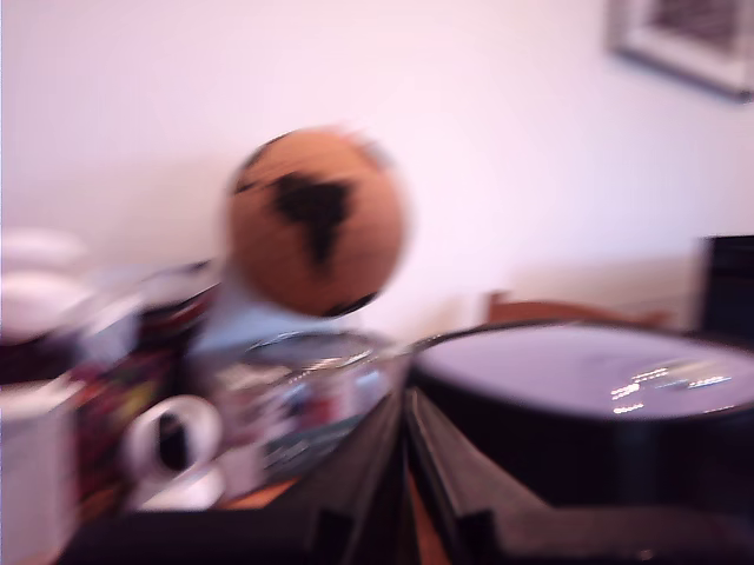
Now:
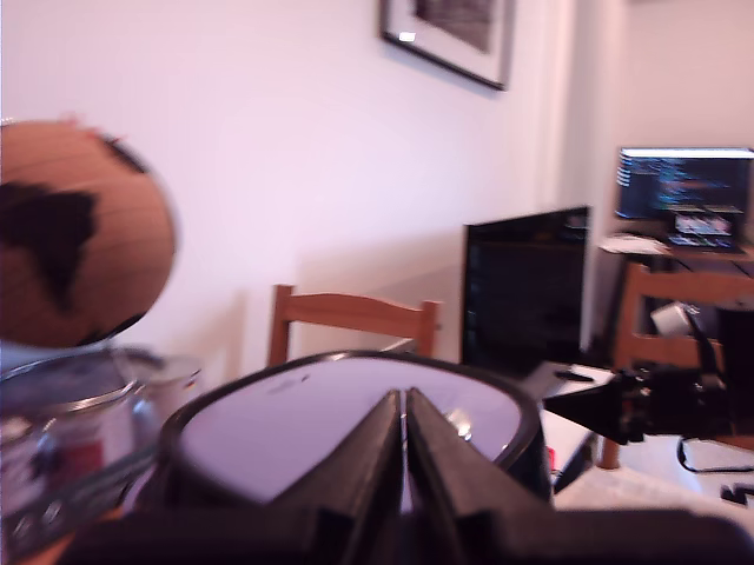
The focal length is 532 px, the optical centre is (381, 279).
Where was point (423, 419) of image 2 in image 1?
on the gripper
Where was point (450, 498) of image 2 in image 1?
on the gripper
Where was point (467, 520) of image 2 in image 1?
on the gripper
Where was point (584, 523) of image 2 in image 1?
on the gripper
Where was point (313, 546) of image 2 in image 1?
on the gripper
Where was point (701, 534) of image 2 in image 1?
on the gripper
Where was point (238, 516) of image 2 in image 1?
on the gripper
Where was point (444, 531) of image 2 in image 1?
on the gripper
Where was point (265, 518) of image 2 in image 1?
on the gripper
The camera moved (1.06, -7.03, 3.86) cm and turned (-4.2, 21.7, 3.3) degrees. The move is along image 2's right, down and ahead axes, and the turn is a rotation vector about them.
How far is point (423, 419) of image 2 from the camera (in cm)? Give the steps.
In image 1: it moves with the camera, so can't triangulate
Depth ≈ 11.1 cm
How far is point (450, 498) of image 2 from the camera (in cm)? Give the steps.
In image 1: it moves with the camera, so can't triangulate
Depth ≈ 8.1 cm
